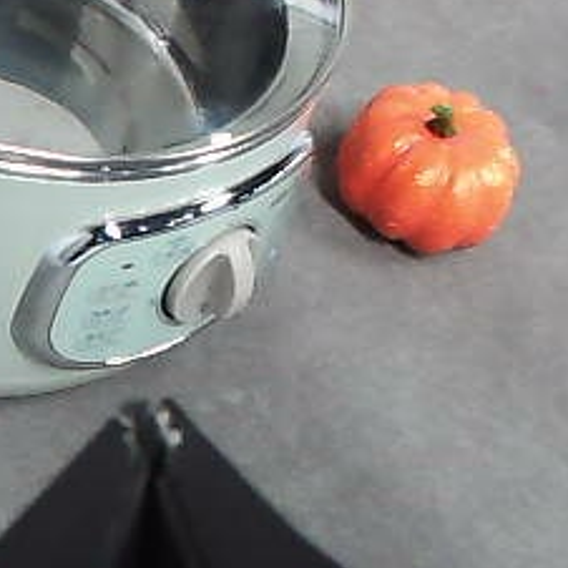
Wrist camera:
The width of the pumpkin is 0.080 metres.
